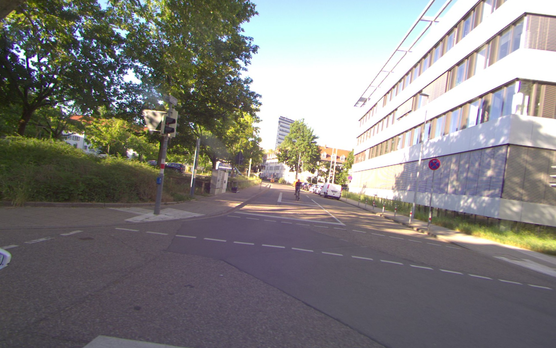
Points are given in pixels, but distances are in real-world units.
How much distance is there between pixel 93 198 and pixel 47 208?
1169 mm

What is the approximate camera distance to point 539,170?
16.7 meters

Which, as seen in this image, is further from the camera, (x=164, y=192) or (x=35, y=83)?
(x=35, y=83)

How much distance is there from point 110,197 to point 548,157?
22.4m

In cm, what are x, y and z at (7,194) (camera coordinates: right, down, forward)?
(-659, 29, 692)

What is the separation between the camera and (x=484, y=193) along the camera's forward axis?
18.4 m

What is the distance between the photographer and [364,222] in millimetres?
14089

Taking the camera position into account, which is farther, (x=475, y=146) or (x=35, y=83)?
(x=475, y=146)

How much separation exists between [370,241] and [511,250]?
264 inches

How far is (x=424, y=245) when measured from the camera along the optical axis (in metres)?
9.86

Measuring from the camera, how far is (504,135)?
670 inches

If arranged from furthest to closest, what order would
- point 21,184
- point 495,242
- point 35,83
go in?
1. point 35,83
2. point 495,242
3. point 21,184

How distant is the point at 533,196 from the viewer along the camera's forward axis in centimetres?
1672

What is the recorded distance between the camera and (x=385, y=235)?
1085 cm

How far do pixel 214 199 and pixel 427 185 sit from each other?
20.6 meters

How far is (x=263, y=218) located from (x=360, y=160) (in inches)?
1923

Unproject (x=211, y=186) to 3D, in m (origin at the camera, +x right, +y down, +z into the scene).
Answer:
(-4.05, 0.25, 17.05)

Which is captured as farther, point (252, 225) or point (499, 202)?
point (499, 202)

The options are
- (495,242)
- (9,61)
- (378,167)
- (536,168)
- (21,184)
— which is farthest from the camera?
(378,167)

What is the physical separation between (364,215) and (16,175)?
55.1 feet

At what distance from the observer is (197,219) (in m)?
9.23

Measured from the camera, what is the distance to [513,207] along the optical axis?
16644 mm

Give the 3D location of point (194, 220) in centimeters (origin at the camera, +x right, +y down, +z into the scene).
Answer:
(-267, 117, 895)
